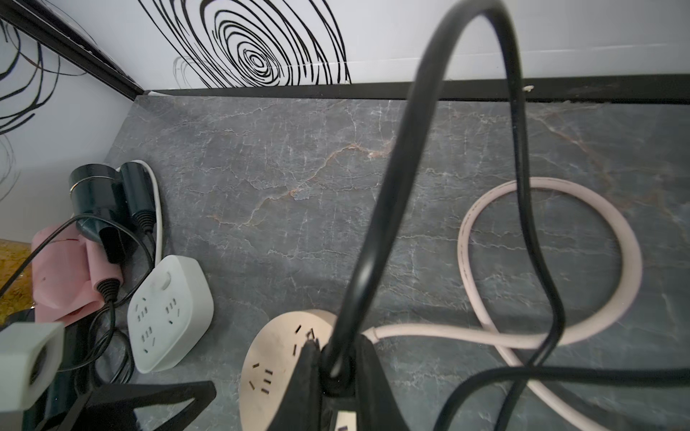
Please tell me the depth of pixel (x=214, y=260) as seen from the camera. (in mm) 294 mm
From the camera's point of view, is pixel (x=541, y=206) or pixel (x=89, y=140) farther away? Pixel (x=89, y=140)
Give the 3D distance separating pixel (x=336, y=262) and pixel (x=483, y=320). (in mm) 121 mm
